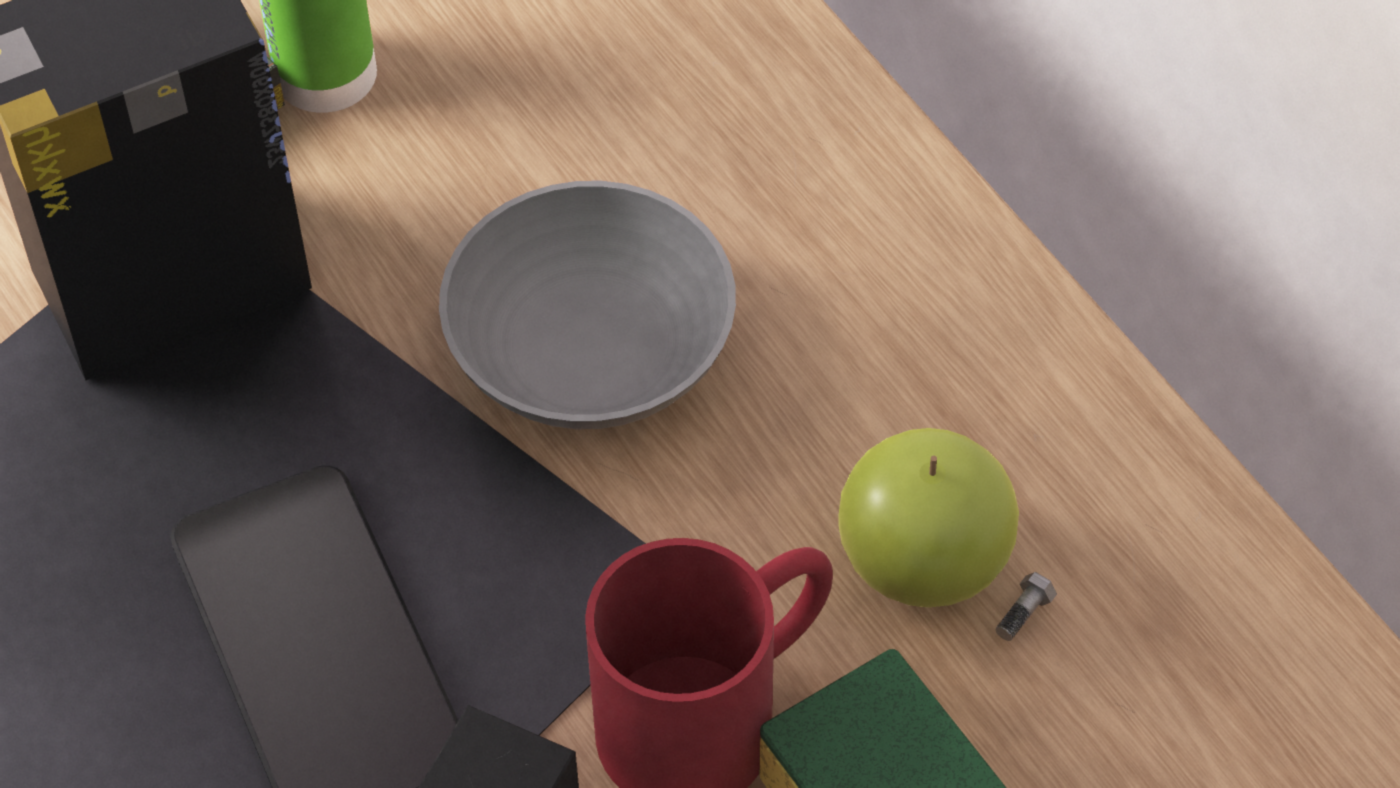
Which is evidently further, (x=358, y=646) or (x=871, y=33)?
(x=871, y=33)

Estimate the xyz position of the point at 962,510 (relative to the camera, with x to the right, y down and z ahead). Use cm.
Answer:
(9.8, 4.3, 115.8)

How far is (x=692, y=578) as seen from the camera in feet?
3.738

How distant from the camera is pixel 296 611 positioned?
3.921 ft

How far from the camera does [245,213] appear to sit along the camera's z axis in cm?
123.3

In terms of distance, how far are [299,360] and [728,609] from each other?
0.765 ft

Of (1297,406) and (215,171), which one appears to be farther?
(1297,406)

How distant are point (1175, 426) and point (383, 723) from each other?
13.37 inches

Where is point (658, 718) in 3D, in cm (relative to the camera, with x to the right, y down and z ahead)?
(-1.5, 11.5, 109.7)

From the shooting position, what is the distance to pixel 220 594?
120.0cm

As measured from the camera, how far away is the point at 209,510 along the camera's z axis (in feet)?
4.007

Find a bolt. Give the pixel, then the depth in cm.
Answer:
(1026,604), 119.3 cm

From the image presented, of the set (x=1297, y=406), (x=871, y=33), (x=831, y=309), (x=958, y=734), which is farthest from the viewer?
(x=871, y=33)

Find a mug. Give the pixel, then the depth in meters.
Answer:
(691, 645), 1.181 meters

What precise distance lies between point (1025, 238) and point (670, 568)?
0.259m

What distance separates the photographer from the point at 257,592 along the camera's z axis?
120.0 centimetres

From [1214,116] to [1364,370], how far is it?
0.424 ft

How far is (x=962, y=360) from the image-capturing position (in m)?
1.269

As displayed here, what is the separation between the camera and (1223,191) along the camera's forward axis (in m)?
1.393
